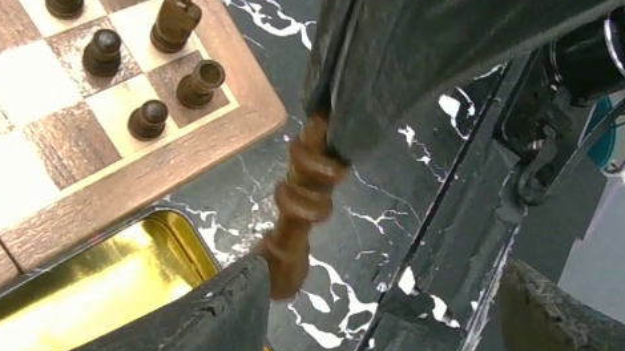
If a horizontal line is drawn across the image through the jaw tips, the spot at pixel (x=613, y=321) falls below it.
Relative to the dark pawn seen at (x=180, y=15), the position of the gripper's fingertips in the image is lower.
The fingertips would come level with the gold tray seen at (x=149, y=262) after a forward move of 7 centimetres.
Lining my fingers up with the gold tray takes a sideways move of 11 centimetres left.
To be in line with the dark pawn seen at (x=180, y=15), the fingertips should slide 9 centimetres left.
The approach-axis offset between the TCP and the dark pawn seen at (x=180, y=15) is 14 centimetres.
